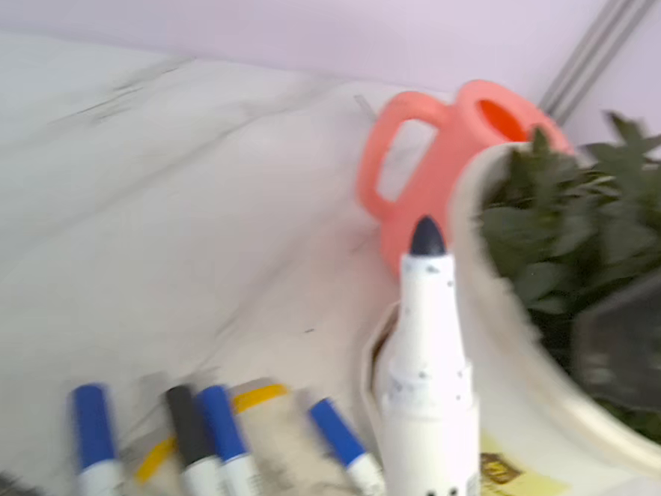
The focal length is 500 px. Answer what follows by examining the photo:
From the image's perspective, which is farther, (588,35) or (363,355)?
(588,35)

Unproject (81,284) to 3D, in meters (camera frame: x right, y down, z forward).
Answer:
(-0.118, 0.020, 0.284)

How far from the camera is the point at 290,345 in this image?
0.30 metres

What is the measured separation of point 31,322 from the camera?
0.867ft

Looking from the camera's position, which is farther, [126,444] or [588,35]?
[588,35]

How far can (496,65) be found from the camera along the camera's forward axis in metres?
0.58

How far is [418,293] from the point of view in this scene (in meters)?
0.06

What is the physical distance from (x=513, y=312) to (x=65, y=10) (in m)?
0.35

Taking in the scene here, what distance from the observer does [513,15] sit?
20.98 inches

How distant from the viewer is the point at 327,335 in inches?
12.34

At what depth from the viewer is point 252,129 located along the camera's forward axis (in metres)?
0.41

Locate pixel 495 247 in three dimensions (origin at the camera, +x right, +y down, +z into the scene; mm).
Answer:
(60, 0, 176)

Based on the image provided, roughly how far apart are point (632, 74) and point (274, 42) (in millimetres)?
422

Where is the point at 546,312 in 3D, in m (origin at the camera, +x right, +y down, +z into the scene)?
(0.078, 0.021, 0.170)

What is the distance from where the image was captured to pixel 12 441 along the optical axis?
23.0cm

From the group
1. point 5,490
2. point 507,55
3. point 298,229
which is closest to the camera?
point 5,490

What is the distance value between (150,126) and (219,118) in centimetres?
4.9

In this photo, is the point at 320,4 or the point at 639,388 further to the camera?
the point at 320,4

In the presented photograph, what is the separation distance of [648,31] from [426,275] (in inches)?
25.78

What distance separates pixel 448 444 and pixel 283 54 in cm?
44.3

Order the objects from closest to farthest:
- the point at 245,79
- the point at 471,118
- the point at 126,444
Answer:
the point at 126,444
the point at 471,118
the point at 245,79

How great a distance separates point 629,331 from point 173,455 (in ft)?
0.66

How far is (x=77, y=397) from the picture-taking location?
238 mm
